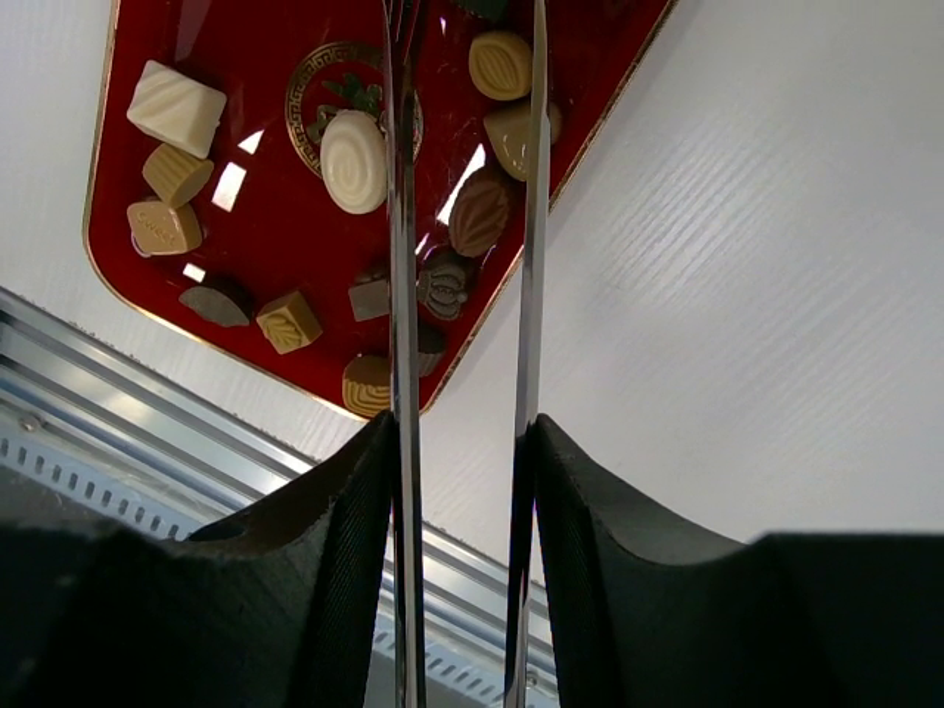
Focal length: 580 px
The estimated length of the chocolate at [480, 213] is 3cm.
In this photo, of the chocolate at [480, 213] and the tan block at [286, 320], the more distant one is the tan block.
The estimated width of the chocolate at [480, 213] is 2cm.
The breadth of the tan block at [286, 320] is about 2cm.
